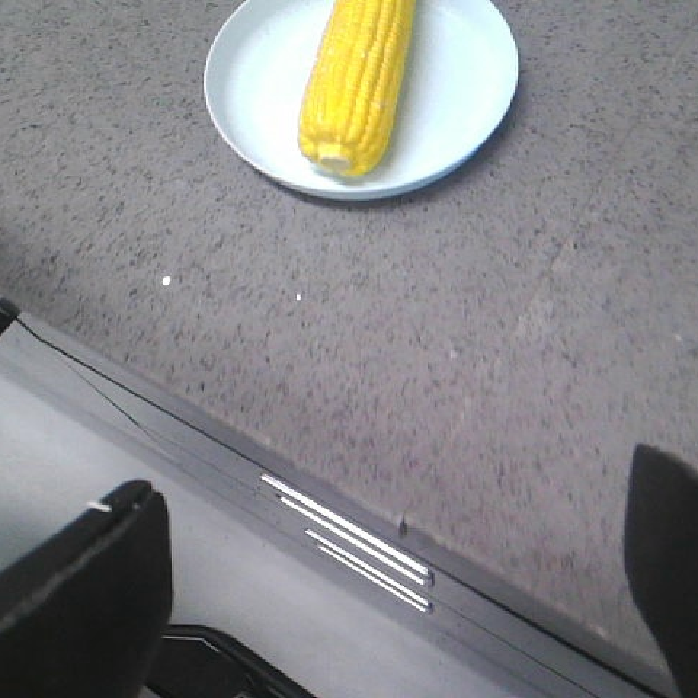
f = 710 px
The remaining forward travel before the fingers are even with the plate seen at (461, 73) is 37.0 centimetres.
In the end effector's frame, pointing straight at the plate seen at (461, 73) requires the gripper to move up.
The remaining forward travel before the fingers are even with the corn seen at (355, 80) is 30.8 centimetres.
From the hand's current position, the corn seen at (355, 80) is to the left.
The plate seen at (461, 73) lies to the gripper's right.
